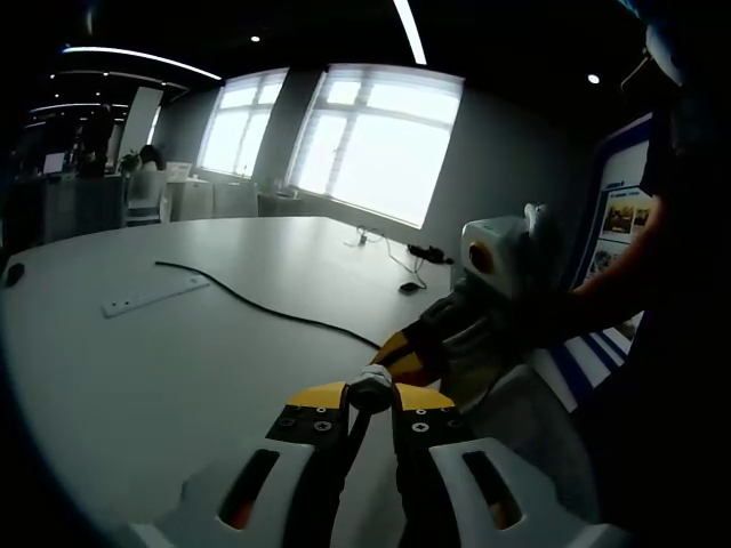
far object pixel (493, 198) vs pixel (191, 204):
pixel (191, 204)
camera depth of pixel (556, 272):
6 in
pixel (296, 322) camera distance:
20 in
